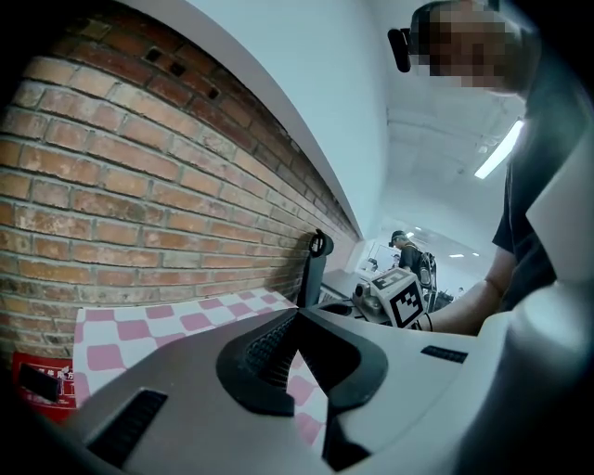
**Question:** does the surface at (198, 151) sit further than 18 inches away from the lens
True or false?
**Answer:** false

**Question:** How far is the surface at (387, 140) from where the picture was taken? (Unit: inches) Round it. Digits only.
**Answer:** 62

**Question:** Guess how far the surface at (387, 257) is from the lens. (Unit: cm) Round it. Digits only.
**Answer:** 372

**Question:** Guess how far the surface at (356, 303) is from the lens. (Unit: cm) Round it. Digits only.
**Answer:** 21

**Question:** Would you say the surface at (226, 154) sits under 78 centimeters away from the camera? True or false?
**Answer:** true

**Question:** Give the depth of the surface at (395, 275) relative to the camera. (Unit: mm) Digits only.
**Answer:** 192

